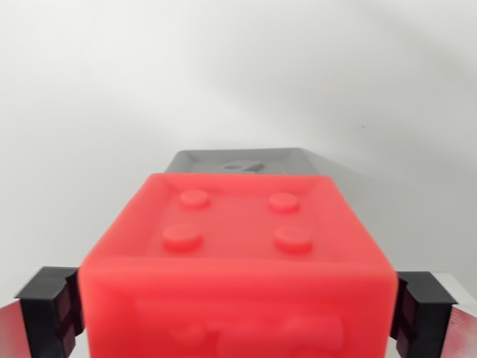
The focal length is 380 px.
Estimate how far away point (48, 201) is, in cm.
16.9
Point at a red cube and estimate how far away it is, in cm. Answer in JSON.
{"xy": [216, 265], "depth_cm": 6.6}
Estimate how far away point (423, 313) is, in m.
0.09
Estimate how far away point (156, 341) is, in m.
0.07
